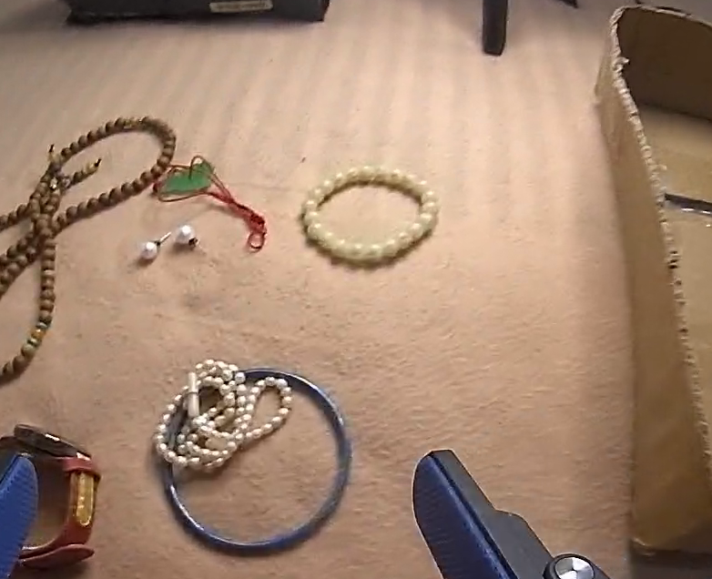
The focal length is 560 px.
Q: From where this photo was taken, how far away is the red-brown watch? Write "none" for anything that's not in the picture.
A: 17.3 cm.
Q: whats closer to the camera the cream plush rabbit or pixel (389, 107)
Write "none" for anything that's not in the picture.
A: none
